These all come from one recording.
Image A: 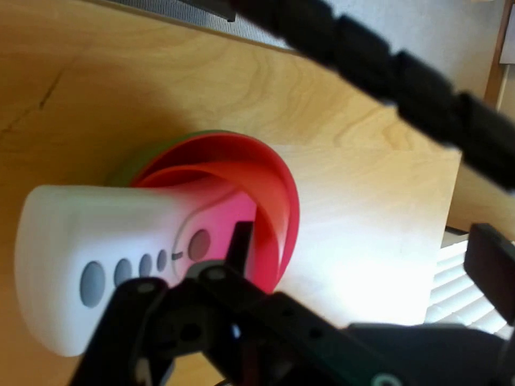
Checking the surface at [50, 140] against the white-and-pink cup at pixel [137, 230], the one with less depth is the white-and-pink cup at pixel [137, 230].
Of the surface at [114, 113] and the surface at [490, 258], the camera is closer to the surface at [490, 258].
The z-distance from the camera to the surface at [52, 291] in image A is 13 cm.
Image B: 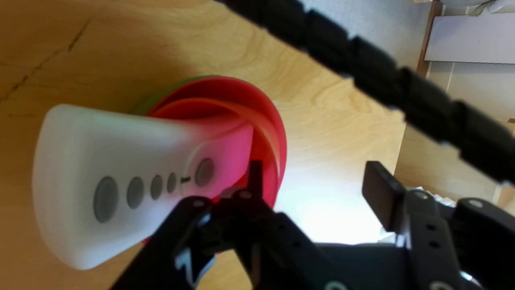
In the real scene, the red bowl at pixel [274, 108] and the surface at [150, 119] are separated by 9 cm, point to point.
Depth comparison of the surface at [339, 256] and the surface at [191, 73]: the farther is the surface at [191, 73].
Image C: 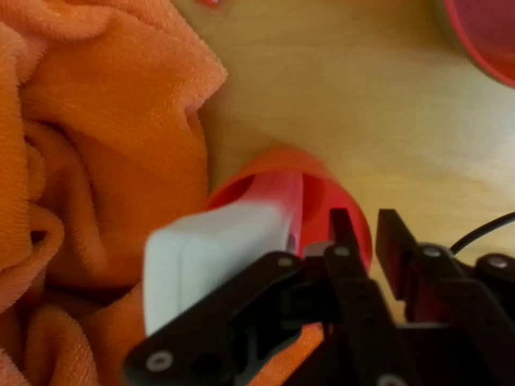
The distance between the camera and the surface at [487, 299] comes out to 9 cm.
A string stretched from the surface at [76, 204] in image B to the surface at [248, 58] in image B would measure 18 cm.
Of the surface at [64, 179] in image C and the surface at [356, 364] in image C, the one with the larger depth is the surface at [64, 179] in image C.
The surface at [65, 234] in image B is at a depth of 10 cm.
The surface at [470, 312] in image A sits 86 cm from the camera.
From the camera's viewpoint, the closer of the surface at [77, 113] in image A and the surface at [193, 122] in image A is the surface at [77, 113] in image A.
